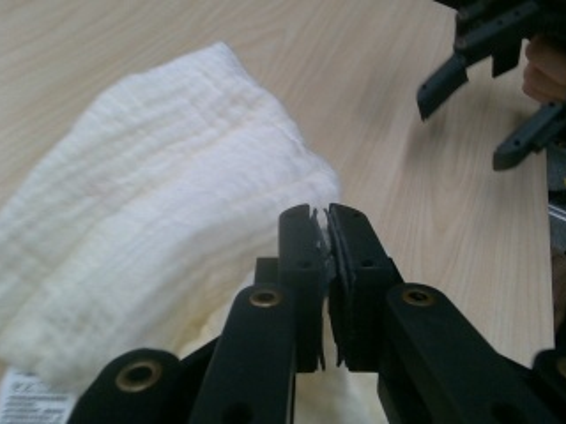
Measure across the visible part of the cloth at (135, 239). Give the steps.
Real span ≈ 16.7 cm
Edge pixels: (21, 368), (267, 93)
Apparent span = √((267 - 21)² + (368 - 93)²) = 369 px
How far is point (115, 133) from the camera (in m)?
0.183
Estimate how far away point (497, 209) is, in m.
0.254
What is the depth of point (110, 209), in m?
0.174
